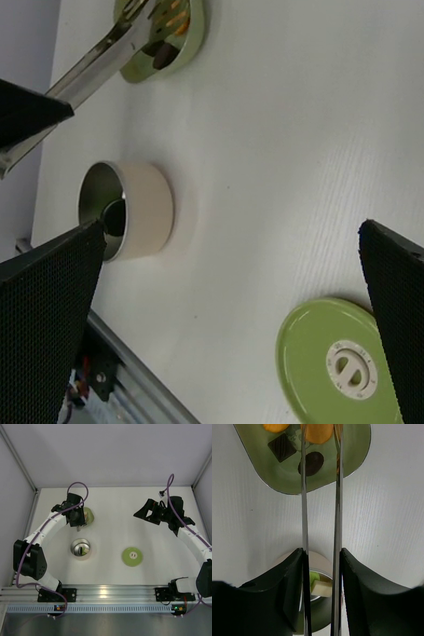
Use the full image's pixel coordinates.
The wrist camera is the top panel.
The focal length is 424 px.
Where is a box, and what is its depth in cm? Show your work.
Location: (145, 209)
Endpoints: (126, 162), (126, 259)
Apparent size = 259 − 162 = 97 px
True size ≈ 10.5 cm
Depth = focal length × true size ÷ apparent size = 424 × 10.5 ÷ 97 = 45.9 cm
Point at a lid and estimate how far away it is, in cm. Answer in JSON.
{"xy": [342, 363], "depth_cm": 32.0}
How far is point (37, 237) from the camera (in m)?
0.756
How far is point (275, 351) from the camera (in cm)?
36.0
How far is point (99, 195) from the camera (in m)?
0.513
